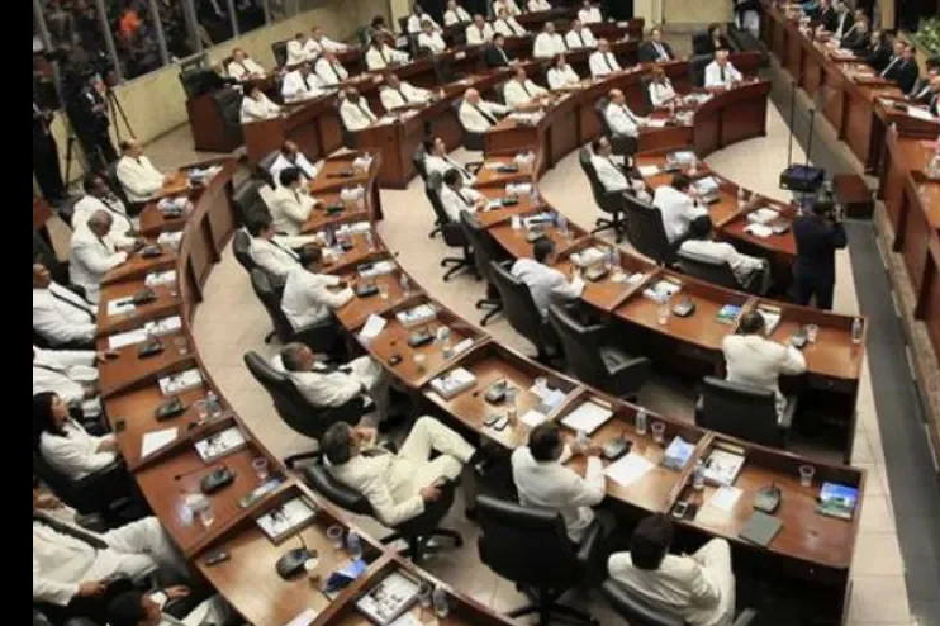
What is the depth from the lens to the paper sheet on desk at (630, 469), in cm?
511.3
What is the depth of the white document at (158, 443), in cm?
566.6
